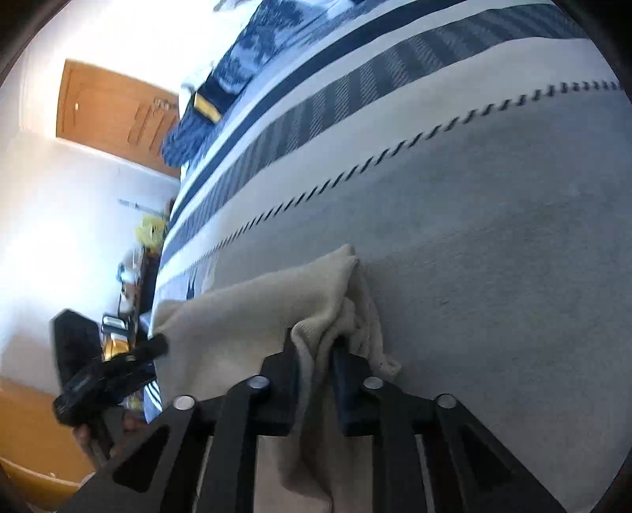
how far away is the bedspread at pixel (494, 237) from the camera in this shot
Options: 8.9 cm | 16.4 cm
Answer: 8.9 cm
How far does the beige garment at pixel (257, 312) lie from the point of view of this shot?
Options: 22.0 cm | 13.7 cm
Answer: 13.7 cm
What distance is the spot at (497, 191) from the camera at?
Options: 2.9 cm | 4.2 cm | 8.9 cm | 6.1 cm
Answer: 8.9 cm
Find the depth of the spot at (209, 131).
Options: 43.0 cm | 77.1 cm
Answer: 77.1 cm
